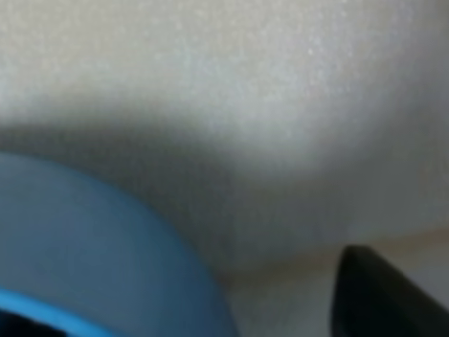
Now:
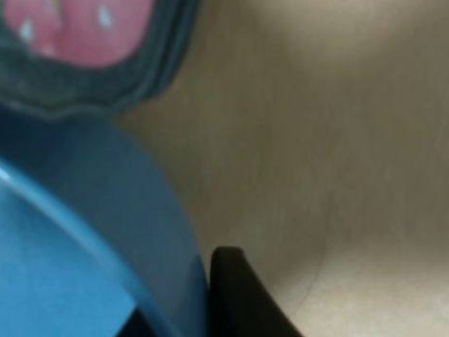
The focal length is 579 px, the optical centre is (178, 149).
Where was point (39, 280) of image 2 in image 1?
out of view
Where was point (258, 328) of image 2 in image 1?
on the gripper
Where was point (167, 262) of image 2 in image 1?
on the gripper
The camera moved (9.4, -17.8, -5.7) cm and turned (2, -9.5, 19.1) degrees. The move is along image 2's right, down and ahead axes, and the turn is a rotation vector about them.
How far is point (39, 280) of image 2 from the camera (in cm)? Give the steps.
Same point in image 1: out of view, so can't triangulate
Depth: about 12.7 cm
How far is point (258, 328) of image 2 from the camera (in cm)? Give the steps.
Same point in image 1: it moves with the camera, so can't triangulate
Depth: about 8.9 cm
